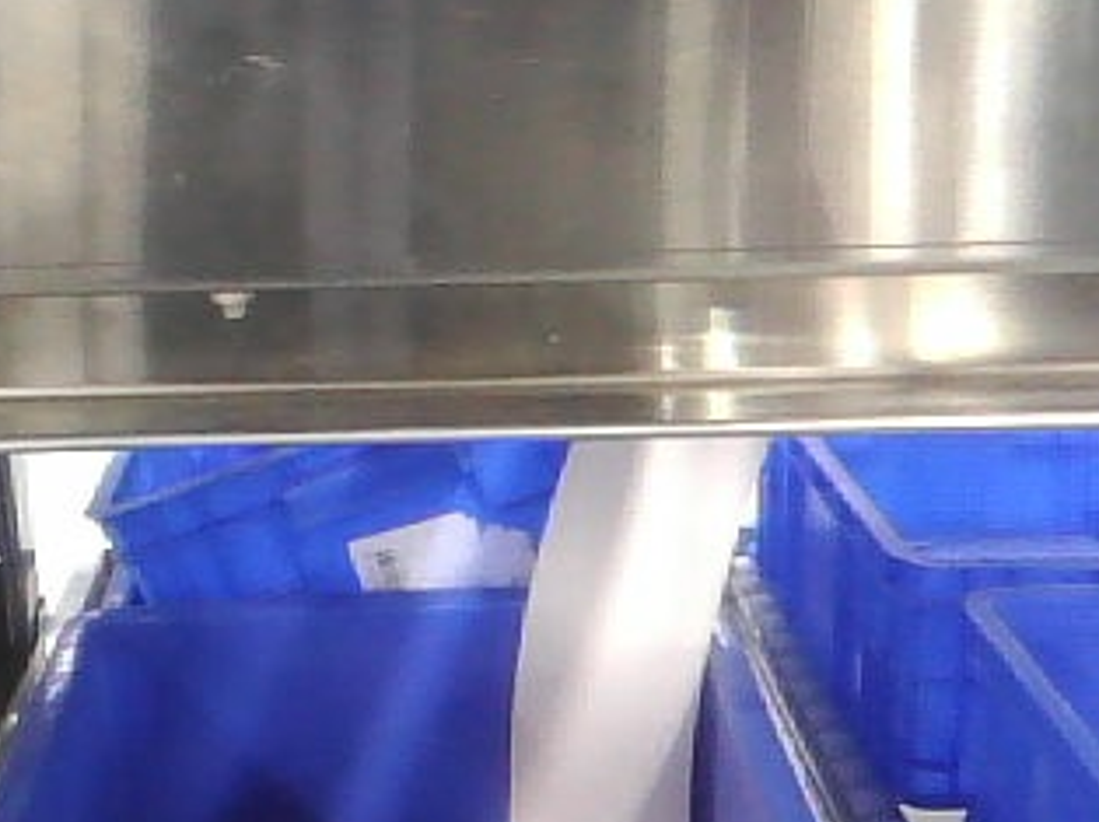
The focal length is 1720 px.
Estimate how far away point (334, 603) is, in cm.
95.7
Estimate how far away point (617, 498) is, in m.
0.912
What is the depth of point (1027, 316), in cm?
35.3
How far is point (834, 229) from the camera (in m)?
0.314
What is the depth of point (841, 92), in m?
0.308
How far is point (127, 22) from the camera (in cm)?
30.3
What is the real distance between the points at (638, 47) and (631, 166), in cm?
2.1
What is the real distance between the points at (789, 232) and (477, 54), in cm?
6.6
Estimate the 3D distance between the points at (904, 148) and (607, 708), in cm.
62.5
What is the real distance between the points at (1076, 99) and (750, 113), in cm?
5.9
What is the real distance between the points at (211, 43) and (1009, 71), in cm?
14.3
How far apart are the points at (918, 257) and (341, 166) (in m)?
0.107
